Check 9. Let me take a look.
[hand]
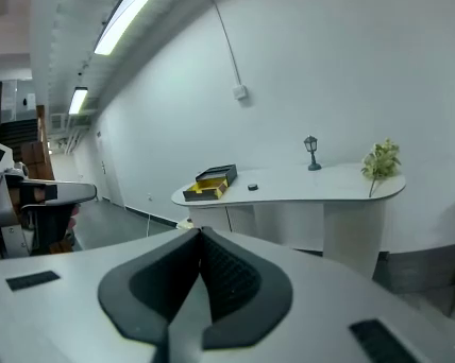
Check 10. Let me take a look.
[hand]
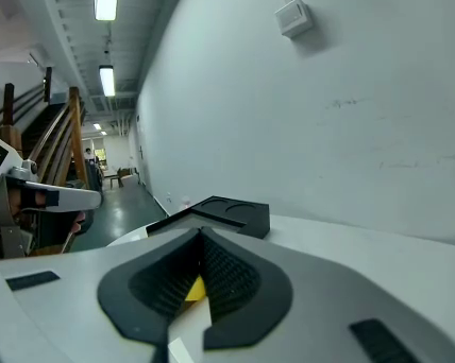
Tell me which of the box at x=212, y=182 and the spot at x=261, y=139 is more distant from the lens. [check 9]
spot at x=261, y=139

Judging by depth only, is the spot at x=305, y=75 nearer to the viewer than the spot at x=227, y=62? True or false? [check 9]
true

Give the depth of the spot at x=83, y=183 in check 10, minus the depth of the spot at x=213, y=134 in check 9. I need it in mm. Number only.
533

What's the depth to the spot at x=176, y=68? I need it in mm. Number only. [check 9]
1254

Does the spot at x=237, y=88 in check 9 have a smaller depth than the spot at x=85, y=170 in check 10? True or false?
true

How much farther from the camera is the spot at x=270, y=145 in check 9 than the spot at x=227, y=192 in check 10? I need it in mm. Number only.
266

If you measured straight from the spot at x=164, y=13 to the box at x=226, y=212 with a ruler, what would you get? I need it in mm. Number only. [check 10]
1853

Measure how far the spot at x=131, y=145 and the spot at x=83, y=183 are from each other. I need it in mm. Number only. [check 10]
2099

